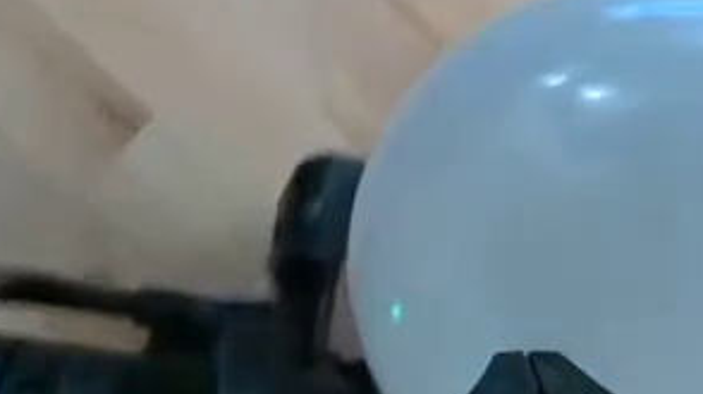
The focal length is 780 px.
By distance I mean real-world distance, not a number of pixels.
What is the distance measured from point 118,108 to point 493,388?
0.23 metres

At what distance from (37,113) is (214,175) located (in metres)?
0.07

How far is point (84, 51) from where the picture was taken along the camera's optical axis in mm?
286

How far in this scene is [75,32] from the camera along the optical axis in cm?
28.6

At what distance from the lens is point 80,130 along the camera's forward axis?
0.29m

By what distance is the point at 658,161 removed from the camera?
128mm

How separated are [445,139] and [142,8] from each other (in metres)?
0.17

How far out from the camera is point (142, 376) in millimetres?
183

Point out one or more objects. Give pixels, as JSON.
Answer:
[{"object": "white lightbulb", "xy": [687, 230]}]

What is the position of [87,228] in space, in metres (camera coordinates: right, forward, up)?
(-0.092, 0.291, -0.012)

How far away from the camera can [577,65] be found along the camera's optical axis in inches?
5.16

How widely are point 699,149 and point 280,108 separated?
172 millimetres

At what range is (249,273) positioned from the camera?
0.28m

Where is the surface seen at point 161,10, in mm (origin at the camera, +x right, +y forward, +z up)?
(-63, 280, 62)

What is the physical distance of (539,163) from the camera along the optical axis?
13.4cm
